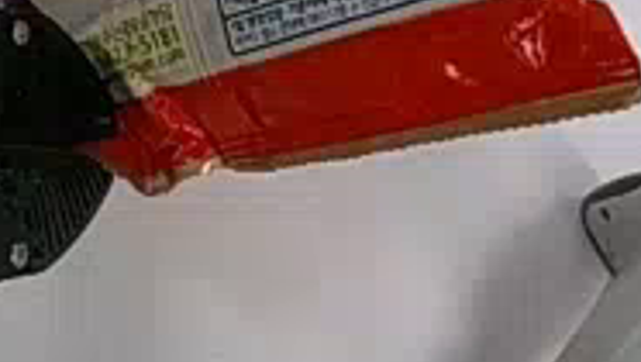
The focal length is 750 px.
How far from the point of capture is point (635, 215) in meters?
0.299

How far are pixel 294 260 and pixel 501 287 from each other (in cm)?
9.4

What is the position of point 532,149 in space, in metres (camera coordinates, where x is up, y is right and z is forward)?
(0.015, 0.099, 0.347)

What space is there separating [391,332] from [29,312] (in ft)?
0.398

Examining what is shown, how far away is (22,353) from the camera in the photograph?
0.210m

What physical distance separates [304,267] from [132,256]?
60mm

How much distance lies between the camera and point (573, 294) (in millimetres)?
324

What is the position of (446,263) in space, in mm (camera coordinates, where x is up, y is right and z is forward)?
(-32, 49, 295)

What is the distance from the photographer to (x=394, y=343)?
26.9 cm

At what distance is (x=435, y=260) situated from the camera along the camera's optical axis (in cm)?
29.3

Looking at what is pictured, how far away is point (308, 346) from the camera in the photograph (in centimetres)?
25.2

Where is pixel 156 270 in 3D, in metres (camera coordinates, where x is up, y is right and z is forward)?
(-0.028, -0.051, 0.237)

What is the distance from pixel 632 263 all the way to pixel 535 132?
8.9 cm

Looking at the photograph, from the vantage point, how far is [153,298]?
0.233 meters

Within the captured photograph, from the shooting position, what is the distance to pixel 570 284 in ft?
1.068

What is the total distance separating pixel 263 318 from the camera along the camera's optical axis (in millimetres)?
249
